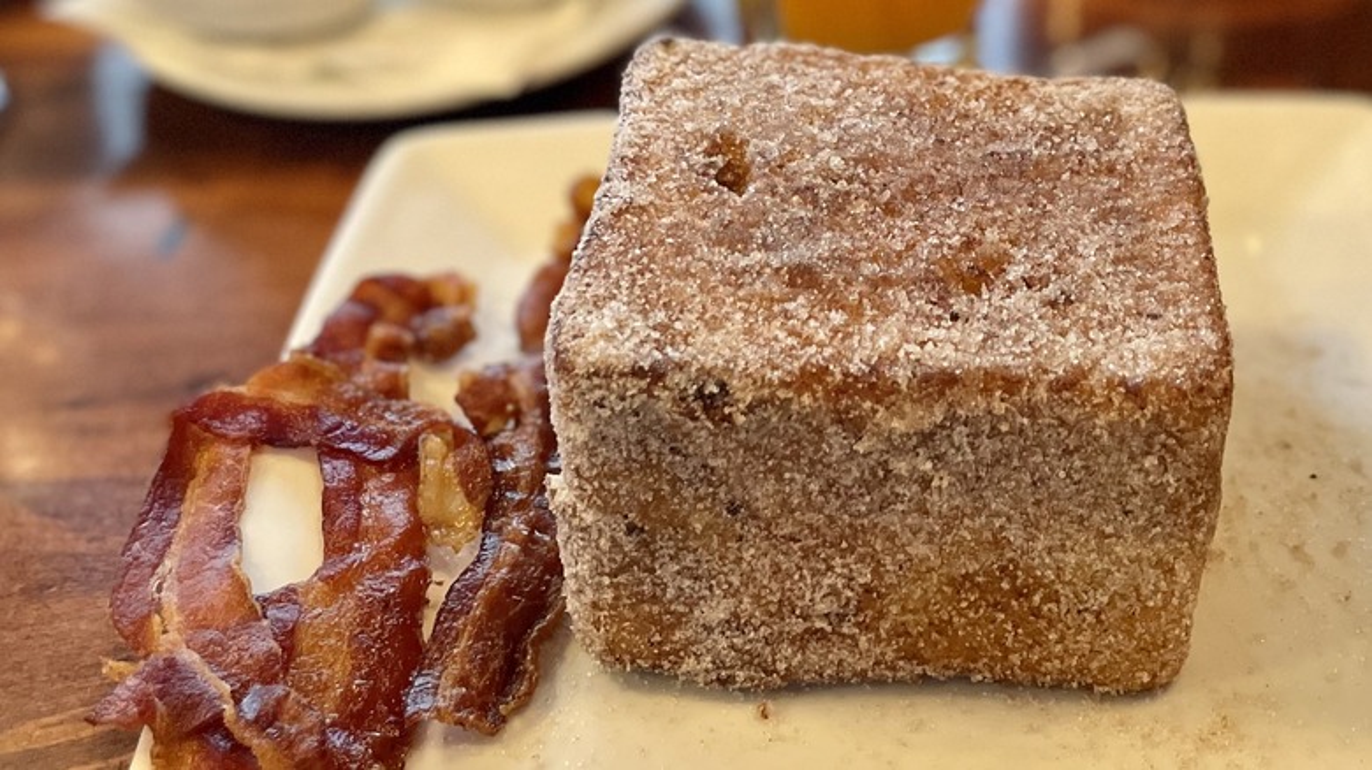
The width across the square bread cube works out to 10 centimetres.
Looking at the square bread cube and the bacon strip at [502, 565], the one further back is the bacon strip.
